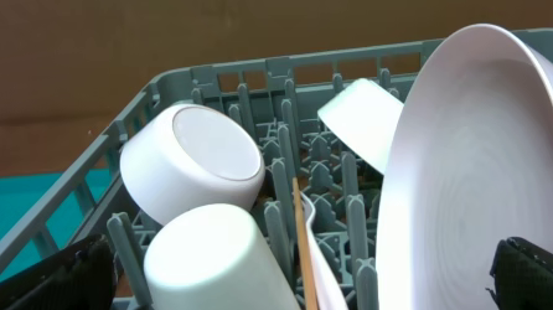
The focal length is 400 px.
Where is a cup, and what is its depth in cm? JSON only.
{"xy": [221, 290], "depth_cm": 17.4}
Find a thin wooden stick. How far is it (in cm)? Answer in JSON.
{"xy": [309, 284], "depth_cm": 25.5}
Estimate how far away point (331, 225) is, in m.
0.344
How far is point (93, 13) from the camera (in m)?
0.598
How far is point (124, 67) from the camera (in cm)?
63.5
